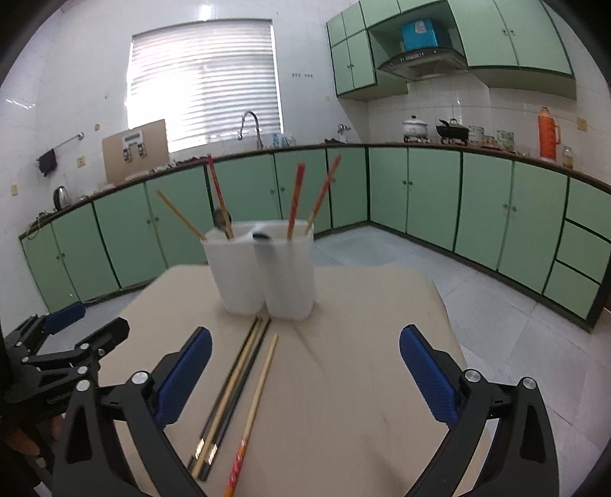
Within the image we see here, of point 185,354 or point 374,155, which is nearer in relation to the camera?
point 185,354

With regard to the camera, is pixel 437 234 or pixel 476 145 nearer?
pixel 476 145

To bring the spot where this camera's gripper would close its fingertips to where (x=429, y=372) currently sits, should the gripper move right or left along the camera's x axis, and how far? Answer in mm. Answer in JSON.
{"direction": "right", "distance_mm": 46}

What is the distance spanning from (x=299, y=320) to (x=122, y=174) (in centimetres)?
178.5

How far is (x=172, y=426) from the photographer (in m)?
0.17

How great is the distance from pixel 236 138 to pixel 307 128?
72.6cm

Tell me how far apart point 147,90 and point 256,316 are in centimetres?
225.6

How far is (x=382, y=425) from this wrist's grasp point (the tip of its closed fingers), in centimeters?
13.6

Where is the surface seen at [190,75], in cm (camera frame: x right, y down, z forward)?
(-102.7, -164.6, 141.8)

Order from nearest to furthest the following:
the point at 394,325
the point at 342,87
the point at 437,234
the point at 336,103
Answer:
the point at 394,325 → the point at 437,234 → the point at 342,87 → the point at 336,103

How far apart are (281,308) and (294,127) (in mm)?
2217

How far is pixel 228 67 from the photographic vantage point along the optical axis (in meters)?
1.54

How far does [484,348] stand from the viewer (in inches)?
28.71

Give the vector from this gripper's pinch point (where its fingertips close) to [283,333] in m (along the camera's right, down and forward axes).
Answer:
(-0.030, 0.059, 0.167)

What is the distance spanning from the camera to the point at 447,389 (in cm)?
6.0

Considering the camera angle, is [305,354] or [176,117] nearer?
[305,354]

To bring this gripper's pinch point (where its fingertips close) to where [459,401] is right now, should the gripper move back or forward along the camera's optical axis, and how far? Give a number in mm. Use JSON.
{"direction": "back", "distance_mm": 75}

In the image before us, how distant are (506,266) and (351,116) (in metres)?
2.19

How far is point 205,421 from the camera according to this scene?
17.6cm

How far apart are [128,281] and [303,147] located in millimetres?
1645

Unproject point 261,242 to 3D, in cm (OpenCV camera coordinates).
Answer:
(-5.1, -2.0, 26.8)

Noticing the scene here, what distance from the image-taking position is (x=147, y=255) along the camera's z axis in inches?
54.41

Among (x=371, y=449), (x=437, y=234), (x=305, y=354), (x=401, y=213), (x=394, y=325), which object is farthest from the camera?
(x=401, y=213)

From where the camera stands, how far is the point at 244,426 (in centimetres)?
17.6

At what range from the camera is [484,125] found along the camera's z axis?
1220 mm

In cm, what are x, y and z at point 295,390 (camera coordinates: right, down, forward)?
(-1.0, 13.2, 21.4)

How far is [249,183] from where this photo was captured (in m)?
1.53
